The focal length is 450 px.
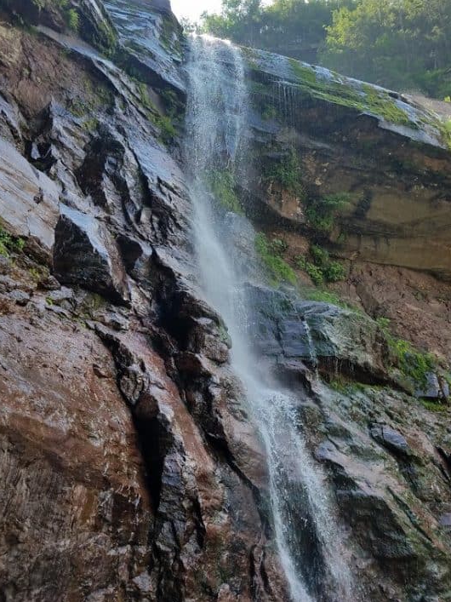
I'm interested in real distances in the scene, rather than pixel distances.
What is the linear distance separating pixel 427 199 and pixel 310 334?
706cm

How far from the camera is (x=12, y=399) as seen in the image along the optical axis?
4222 millimetres

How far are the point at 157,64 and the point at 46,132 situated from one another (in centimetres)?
624

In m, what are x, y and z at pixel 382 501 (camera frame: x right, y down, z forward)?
(2.17, 2.78, 6.26)

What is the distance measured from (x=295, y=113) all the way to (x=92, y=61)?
595 cm

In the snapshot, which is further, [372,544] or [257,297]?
[257,297]

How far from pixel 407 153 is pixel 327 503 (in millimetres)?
10262

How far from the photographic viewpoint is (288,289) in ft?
37.8

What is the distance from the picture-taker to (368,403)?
8521 mm

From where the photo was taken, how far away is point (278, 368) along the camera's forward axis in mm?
8421

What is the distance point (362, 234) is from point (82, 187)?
8.90m

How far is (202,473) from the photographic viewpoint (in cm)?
527

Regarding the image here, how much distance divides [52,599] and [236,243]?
9042mm

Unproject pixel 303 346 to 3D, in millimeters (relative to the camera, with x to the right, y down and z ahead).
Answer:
(1509, 894, 8830)

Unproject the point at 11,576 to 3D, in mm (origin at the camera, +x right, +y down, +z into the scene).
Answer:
(-1809, 2323, 3752)

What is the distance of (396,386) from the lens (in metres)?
9.34

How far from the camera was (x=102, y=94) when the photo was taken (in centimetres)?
1156

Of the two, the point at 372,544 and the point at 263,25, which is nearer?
the point at 372,544

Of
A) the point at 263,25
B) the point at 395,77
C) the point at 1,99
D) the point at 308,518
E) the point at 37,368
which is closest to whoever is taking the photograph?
the point at 37,368

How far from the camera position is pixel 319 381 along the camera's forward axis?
8.37 meters

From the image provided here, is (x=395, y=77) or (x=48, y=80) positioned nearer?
(x=48, y=80)

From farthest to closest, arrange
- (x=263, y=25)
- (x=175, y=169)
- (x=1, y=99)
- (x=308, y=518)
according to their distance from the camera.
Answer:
(x=263, y=25) > (x=175, y=169) > (x=1, y=99) > (x=308, y=518)

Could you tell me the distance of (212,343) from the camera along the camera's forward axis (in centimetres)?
692
